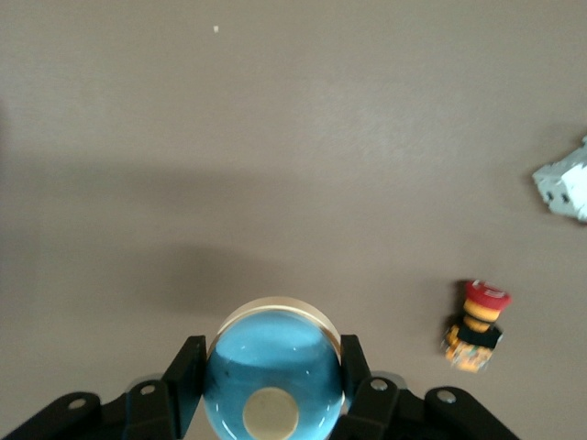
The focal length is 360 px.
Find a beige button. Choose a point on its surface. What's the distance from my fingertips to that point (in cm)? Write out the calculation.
Where the fingertips would meet: at (272, 350), depth ~ 16.4 cm
Beige button: at (270, 414), depth ~ 12.6 cm
Ahead = object depth - fingertip depth = 12.6 - 16.4 = -3.8 cm
Right of the fingertips ~ 0.2 cm
Down from the fingertips ~ 0.9 cm
Total distance = sqrt(ahead**2 + right**2 + down**2) = sqrt((-3.8)**2 + 0.2**2 + 0.9**2) = 3.9 cm
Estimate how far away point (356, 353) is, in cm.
13.7
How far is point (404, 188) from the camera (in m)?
0.316
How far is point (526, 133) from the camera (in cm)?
31.1
